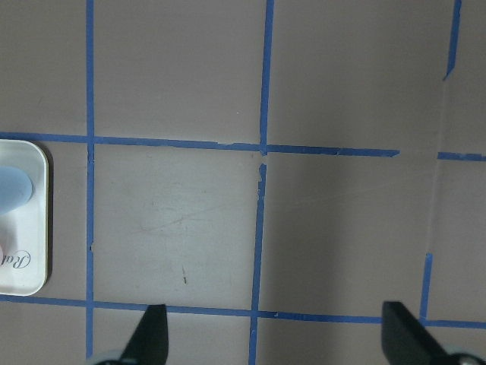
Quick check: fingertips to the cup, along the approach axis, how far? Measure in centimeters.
Approximately 30.4 centimeters
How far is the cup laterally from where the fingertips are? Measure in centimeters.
Left by 31.6 centimeters
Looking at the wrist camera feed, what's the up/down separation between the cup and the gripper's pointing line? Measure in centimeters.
Up by 2.2 centimeters
